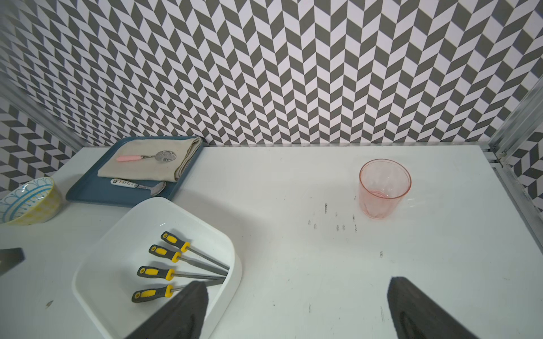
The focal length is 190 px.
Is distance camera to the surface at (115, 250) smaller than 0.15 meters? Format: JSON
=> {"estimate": false}
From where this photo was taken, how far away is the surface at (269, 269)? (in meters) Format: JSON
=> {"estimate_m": 0.313}
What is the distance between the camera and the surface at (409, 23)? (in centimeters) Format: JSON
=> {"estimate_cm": 29.2}
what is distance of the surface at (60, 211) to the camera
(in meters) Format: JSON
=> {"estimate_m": 0.454}
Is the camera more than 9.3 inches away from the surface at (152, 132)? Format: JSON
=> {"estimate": true}
